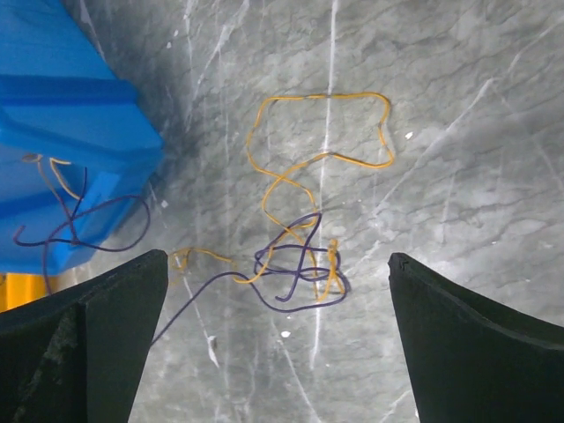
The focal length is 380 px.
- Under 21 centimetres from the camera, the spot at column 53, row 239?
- no
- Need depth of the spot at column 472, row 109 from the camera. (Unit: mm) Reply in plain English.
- The range from the camera to the spot at column 472, row 109 is 189 millimetres.
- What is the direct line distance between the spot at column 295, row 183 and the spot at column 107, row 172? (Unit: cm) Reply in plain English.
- The distance from the spot at column 295, row 183 to the spot at column 107, row 172 is 12.0 centimetres.
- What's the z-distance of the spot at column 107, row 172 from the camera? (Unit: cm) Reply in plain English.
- In camera coordinates, the spot at column 107, row 172 has a depth of 24.6 centimetres.
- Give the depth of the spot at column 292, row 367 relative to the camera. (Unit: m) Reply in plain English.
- Seen from the camera, the spot at column 292, row 367 lies at a depth of 0.297 metres.
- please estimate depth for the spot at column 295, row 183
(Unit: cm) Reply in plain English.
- The camera is separated from the spot at column 295, row 183 by 25.2 centimetres.
